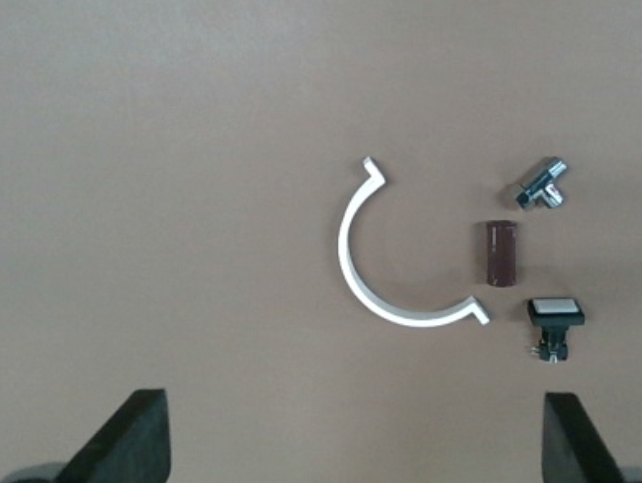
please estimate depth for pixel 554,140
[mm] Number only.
591
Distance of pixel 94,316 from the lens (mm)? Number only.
693
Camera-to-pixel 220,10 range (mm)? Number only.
603
